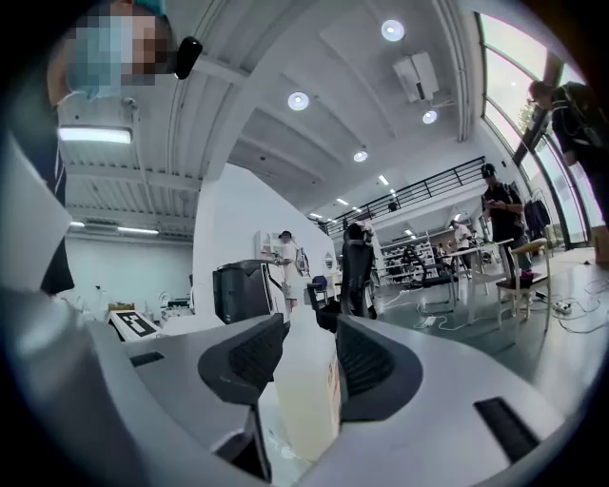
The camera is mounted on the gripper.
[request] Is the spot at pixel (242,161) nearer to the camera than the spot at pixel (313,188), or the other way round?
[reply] the spot at pixel (242,161)
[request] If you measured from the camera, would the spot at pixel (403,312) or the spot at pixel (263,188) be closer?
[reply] the spot at pixel (403,312)
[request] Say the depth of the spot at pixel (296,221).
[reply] 4.11 metres
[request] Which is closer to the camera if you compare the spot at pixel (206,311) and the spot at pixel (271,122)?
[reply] the spot at pixel (206,311)
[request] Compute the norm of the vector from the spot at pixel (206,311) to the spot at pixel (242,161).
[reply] 5.86 metres
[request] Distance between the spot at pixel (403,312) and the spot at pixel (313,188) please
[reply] 7.00 metres
